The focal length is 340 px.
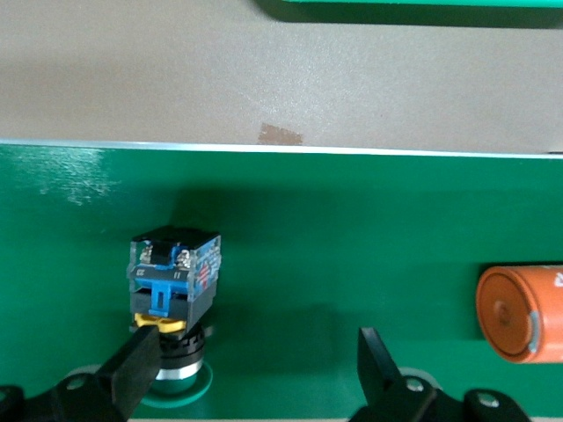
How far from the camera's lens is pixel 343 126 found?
23.0 centimetres

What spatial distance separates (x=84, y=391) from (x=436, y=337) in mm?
165

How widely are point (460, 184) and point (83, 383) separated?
0.176 m

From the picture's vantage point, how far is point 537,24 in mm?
221

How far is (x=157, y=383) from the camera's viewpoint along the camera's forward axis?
16.3 centimetres

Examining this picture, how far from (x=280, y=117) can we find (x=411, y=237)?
116 mm

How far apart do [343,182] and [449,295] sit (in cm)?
8.4

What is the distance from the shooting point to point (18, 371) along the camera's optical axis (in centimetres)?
17.9

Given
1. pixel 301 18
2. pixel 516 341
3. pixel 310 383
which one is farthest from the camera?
pixel 301 18

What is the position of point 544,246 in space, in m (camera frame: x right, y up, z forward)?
(0.136, -0.018, 0.176)

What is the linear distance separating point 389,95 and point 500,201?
100 millimetres

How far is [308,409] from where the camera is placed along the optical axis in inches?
7.38

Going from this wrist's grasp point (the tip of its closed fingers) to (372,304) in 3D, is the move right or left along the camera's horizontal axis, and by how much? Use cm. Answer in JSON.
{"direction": "right", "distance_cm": 5.7}

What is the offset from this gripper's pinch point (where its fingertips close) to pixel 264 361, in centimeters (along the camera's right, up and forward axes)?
(0.0, -2.1, 1.9)

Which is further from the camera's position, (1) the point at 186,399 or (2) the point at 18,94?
(2) the point at 18,94

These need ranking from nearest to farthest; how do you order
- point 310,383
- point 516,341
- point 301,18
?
point 516,341 < point 310,383 < point 301,18

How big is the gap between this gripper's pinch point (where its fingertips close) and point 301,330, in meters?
0.026

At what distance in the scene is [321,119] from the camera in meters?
0.229

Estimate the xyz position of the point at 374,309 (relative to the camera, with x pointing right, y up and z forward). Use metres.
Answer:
(0.048, -0.051, 0.179)

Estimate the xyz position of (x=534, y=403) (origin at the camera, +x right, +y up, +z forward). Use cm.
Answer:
(14.2, -10.8, 19.2)

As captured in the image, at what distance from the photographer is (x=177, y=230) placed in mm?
163

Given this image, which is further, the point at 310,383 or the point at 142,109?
the point at 142,109

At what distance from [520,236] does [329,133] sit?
0.126 metres

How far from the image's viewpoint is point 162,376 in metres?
0.158

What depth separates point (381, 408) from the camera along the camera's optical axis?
0.090 meters

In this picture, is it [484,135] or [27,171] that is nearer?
[27,171]

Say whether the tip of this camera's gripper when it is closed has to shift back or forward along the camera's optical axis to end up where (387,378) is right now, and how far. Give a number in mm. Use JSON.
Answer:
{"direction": "back", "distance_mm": 51}
